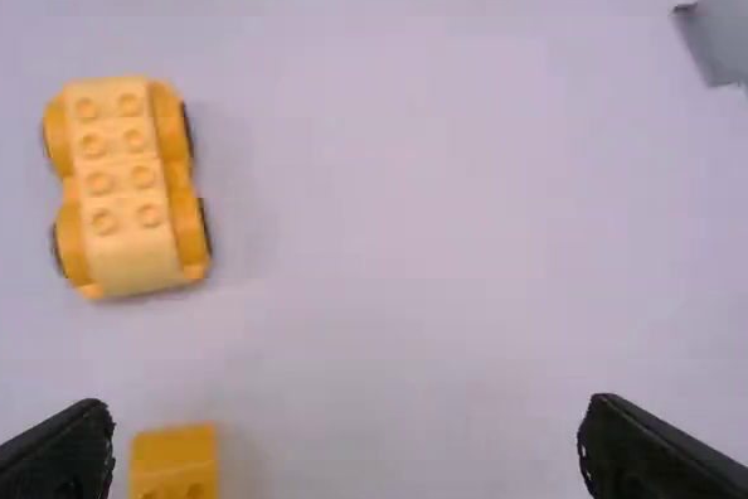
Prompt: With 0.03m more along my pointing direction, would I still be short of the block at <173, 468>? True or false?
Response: True

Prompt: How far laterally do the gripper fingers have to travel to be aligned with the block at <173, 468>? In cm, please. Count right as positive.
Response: -7

